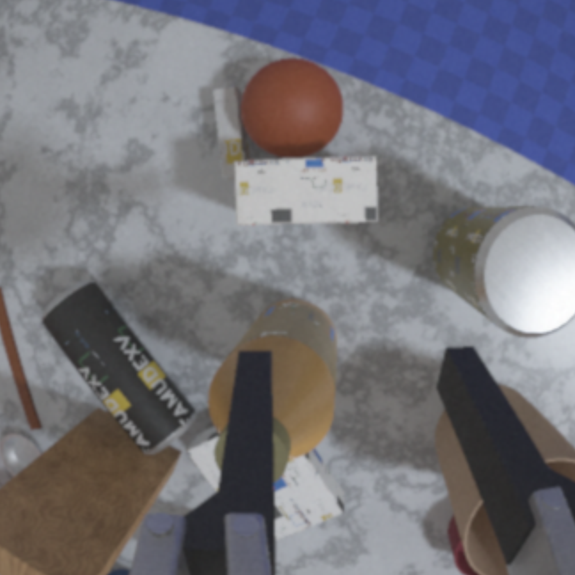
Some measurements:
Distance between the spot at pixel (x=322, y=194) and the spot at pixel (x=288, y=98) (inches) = 2.5
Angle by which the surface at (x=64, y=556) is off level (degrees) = 90
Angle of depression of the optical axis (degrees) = 79
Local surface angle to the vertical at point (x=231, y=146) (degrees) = 88
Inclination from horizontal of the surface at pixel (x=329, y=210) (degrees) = 0
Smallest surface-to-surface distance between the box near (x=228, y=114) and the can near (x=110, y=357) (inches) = 4.9
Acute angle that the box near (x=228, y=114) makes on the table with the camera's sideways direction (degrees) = 83
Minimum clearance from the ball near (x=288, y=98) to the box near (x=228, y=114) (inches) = 0.2
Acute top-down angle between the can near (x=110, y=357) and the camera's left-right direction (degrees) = 52
